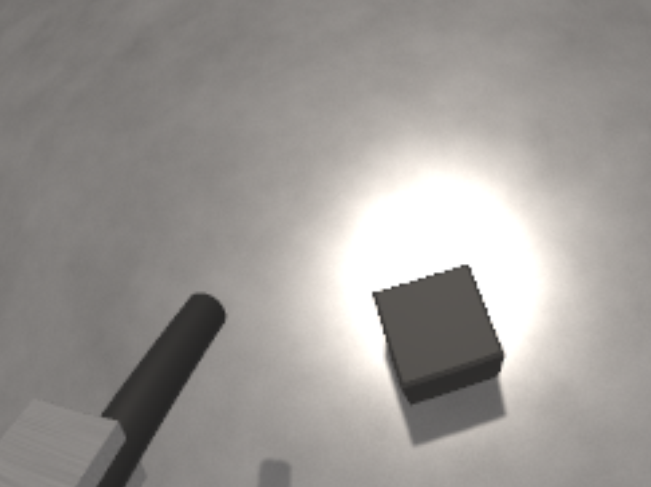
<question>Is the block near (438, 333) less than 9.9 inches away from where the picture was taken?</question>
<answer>Yes.</answer>
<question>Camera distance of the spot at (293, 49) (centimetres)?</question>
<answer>Approximately 24.6 centimetres.</answer>
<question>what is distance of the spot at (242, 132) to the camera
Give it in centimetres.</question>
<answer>Approximately 22.6 centimetres.</answer>
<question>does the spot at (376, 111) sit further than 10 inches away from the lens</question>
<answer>No.</answer>
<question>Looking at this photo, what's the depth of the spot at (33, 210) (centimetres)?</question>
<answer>Approximately 23.7 centimetres.</answer>
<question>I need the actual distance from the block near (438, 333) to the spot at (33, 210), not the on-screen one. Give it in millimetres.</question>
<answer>Approximately 210 millimetres.</answer>
